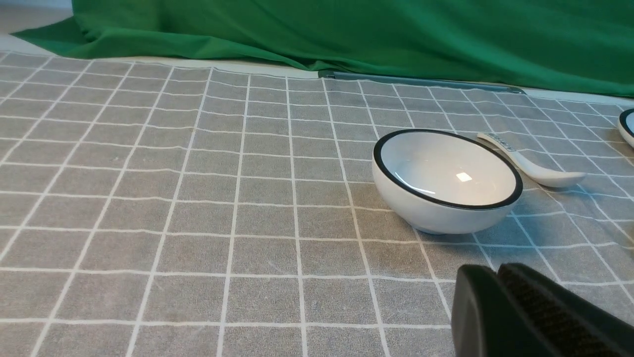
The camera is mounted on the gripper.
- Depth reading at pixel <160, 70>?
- 57.0 centimetres.
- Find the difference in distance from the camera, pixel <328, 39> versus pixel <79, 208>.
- 27.9 centimetres.
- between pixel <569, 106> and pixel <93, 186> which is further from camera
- Pixel <569, 106>.
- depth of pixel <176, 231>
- 33.2 centimetres.
